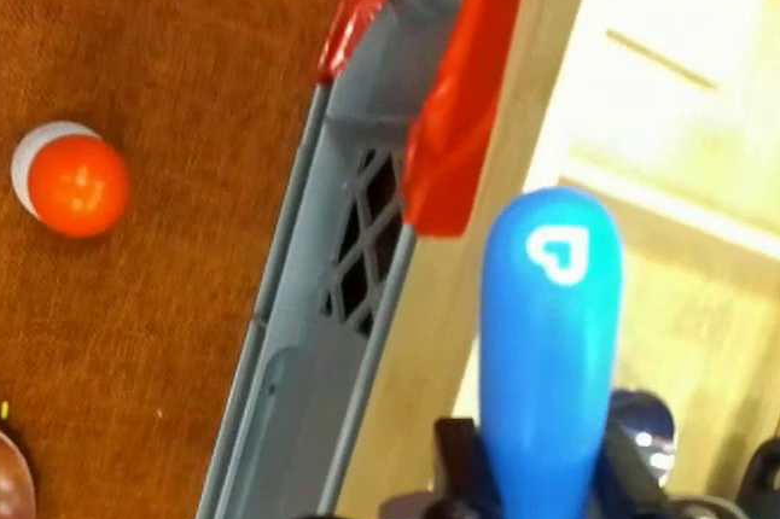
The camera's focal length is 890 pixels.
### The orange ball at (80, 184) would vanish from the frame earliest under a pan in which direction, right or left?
Right.

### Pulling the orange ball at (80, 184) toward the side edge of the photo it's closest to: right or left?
Left.

